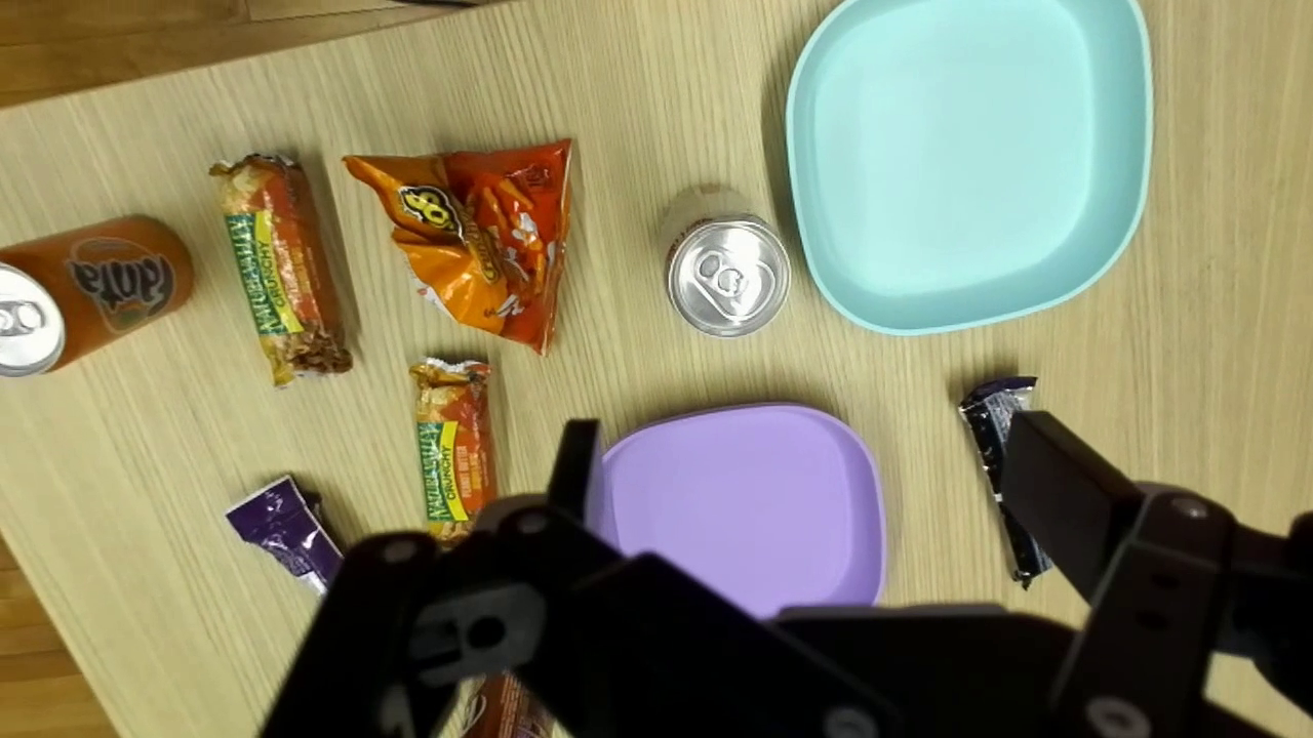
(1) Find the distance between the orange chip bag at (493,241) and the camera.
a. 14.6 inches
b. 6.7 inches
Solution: a
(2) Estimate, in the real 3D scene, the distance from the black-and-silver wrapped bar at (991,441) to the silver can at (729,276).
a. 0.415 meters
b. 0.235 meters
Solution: b
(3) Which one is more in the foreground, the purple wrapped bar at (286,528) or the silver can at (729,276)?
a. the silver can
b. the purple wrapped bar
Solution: a
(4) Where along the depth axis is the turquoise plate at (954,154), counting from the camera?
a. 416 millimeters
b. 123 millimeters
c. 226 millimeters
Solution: a
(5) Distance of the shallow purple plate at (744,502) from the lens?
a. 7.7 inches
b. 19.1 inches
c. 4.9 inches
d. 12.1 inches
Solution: b
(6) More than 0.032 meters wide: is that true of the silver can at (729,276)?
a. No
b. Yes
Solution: b
